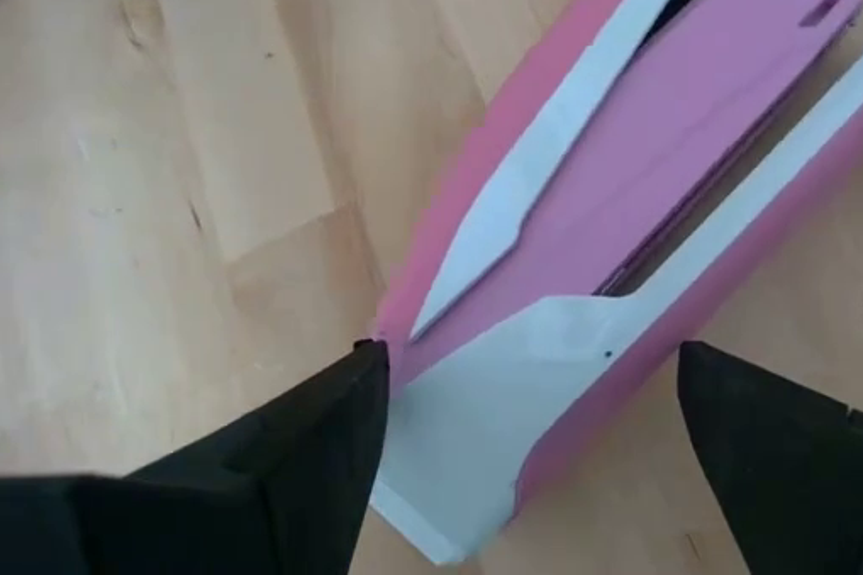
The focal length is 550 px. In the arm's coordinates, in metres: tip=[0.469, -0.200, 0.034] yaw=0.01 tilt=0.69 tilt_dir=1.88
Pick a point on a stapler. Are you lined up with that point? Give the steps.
Stapler: at (531, 323)
Spot straight below the gripper: (540, 370)
Error right in the picture ≈ -0.001 m
Error up in the picture ≈ 0.009 m
Picture right, in the arm's axes = (cos(yaw), sin(yaw)) = (cos(0.01), sin(0.01)) = (1.000, 0.010)
Picture up, in the arm's axes = (-sin(yaw), cos(yaw)) = (-0.010, 1.000)
Move = error right × picture right + error up × picture up = -0.001 × (1.000, 0.010) + 0.009 × (-0.010, 1.000) = (-0.001, 0.009) m
Target = tip + move = (0.469, -0.200) + (-0.001, 0.009) = (0.468, -0.191) m
Distance to move = √((-0.001)² + 0.009²) = 0.009 m
Lined up (within 0.02 m)? 0.009 < 0.02, so yes
